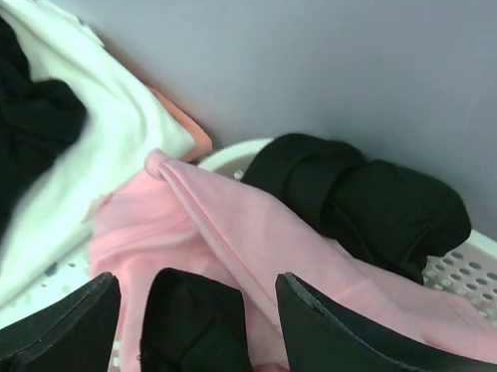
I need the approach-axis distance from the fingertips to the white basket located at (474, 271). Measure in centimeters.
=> about 6.1cm
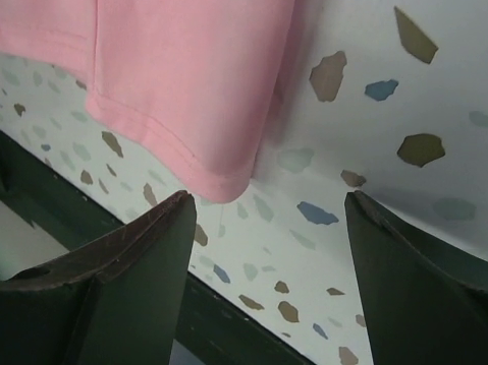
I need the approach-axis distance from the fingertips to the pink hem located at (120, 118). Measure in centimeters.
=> about 4.7cm
